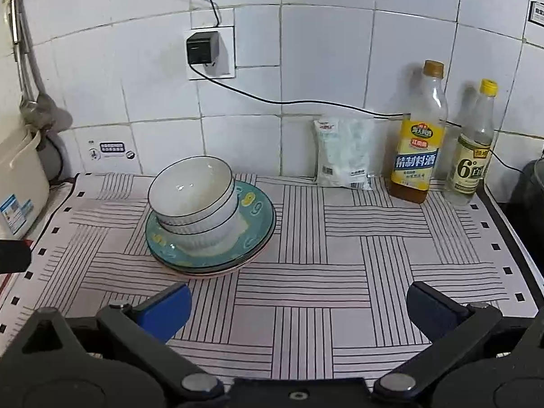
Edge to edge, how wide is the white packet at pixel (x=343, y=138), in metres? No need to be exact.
That'd be about 0.09 metres.
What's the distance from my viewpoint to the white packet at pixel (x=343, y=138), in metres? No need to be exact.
The depth is 0.58 metres.
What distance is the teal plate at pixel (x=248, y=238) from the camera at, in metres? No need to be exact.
That's 0.49 metres.
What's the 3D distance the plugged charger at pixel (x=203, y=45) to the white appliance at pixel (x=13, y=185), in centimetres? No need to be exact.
The distance is about 43 centimetres.
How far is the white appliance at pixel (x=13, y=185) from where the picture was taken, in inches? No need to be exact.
Depth: 17 inches.
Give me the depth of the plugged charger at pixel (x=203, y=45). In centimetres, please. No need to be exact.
Roughly 43 centimetres.
